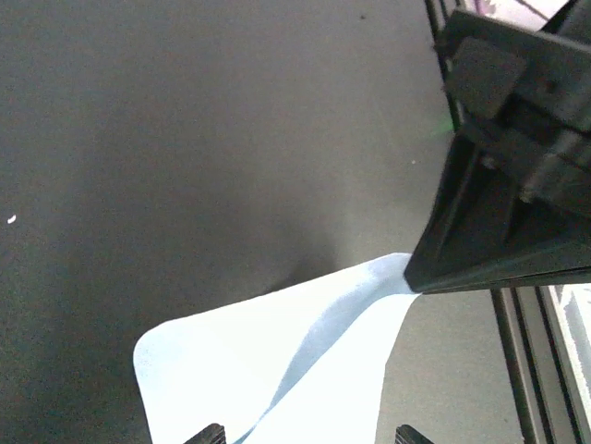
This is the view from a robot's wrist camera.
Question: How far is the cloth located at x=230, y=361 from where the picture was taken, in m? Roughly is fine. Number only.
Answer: 0.17

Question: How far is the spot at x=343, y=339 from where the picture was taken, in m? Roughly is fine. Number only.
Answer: 0.19

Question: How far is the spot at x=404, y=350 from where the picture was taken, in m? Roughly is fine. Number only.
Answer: 0.21

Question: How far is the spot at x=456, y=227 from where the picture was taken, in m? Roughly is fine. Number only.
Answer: 0.15

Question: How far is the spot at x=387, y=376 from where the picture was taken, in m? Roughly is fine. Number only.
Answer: 0.20

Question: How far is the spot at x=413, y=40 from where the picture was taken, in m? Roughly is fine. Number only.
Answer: 0.37

